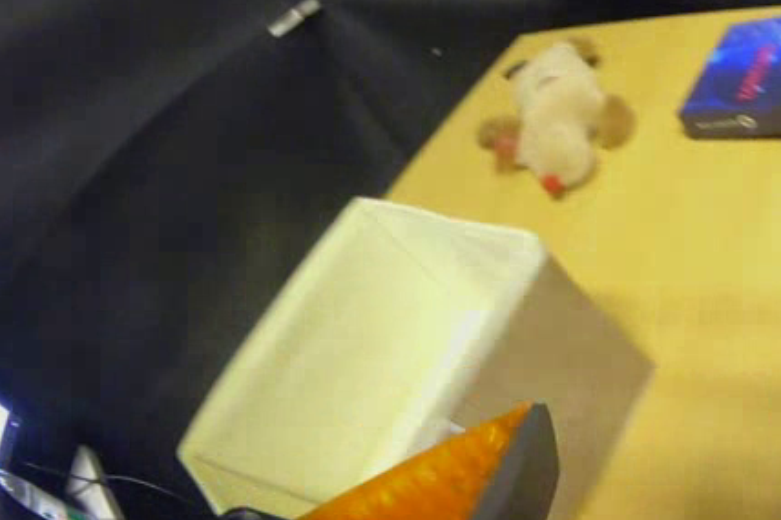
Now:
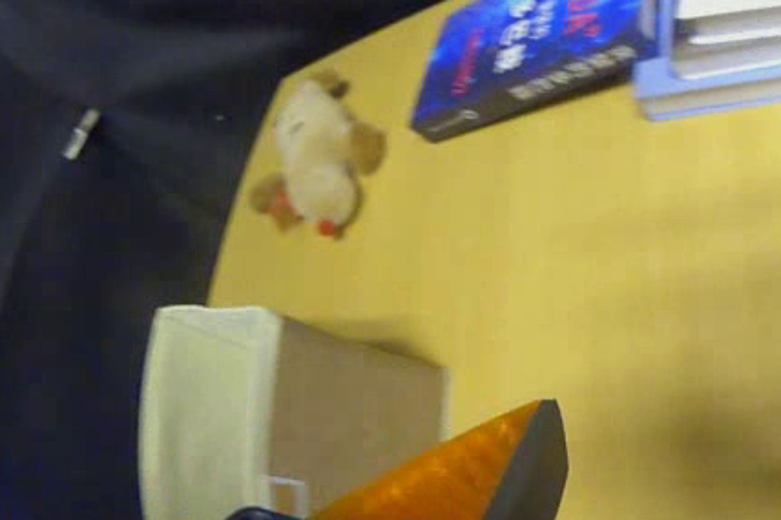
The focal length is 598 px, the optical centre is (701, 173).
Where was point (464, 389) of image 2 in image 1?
[669, 384]
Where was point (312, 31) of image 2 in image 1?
[570, 1]
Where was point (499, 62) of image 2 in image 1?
out of view
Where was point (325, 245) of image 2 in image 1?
[542, 201]
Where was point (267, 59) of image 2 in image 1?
[511, 12]
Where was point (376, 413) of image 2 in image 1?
[583, 383]
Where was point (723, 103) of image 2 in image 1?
out of view
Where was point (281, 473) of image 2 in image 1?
[461, 418]
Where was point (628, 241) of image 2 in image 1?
out of view
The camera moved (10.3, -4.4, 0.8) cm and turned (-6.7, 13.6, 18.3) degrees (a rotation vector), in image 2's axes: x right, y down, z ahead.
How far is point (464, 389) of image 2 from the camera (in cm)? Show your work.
Same point in image 1: (669, 384)
Lens distortion: too large to triangulate
Depth ≈ 40.1 cm
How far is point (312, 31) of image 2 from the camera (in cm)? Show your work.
Same point in image 1: (570, 1)
Lens distortion: too large to triangulate
Depth ≈ 79.4 cm
